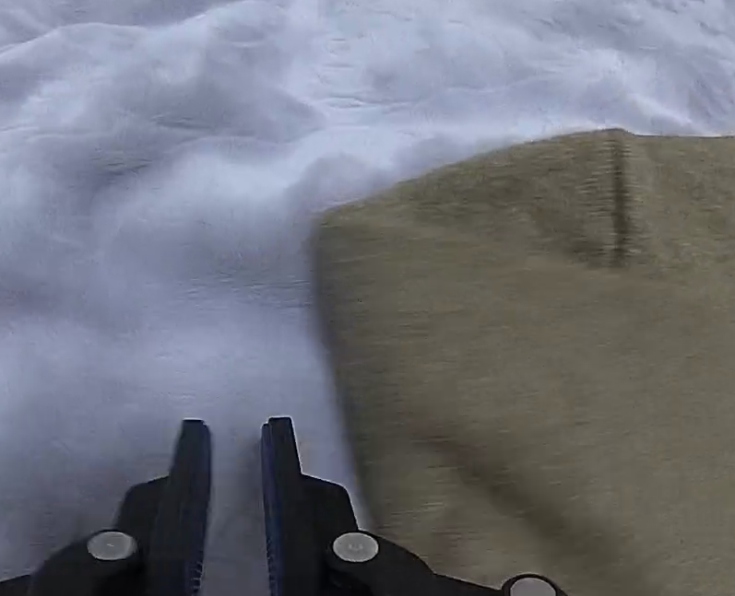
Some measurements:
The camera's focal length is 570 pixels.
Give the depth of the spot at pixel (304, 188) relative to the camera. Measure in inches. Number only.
5.3
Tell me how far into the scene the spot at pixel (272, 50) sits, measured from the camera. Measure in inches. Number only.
6.0
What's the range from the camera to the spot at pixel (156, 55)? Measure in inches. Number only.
5.2
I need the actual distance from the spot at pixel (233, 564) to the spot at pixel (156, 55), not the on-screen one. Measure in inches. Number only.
4.9
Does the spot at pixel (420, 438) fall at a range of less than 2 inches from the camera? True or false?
false
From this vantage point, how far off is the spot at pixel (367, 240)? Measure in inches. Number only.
4.8
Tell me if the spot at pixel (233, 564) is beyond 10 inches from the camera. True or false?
false
